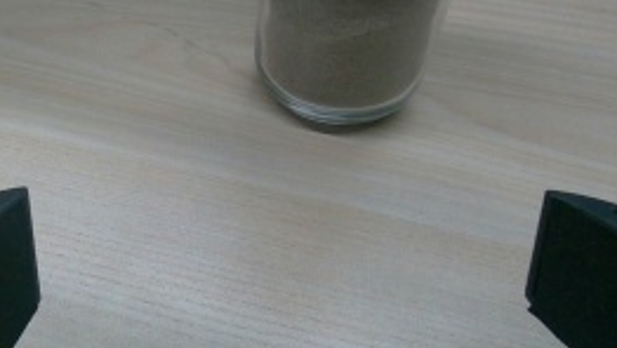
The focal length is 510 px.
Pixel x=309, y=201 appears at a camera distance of 8.6 inches.
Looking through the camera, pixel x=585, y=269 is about 3.5 inches away.
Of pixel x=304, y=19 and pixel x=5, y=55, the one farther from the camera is pixel x=5, y=55.
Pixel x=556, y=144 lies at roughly 10.4 inches from the camera.
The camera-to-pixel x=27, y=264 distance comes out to 3.2 inches.
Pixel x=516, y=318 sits 7.6 inches from the camera.
